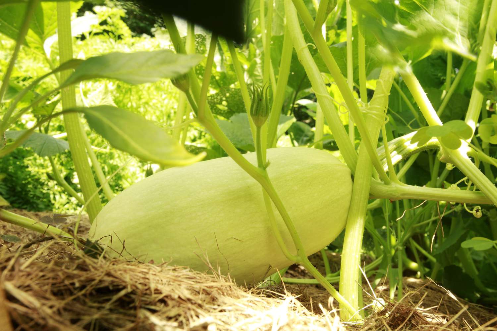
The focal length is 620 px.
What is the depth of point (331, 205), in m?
0.602
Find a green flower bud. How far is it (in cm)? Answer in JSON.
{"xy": [260, 105], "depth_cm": 48.8}
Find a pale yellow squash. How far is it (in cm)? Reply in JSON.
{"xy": [227, 212], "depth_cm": 57.1}
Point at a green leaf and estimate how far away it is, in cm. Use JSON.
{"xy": [134, 66], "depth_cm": 42.0}
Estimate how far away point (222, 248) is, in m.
0.564
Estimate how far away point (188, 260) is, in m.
0.557
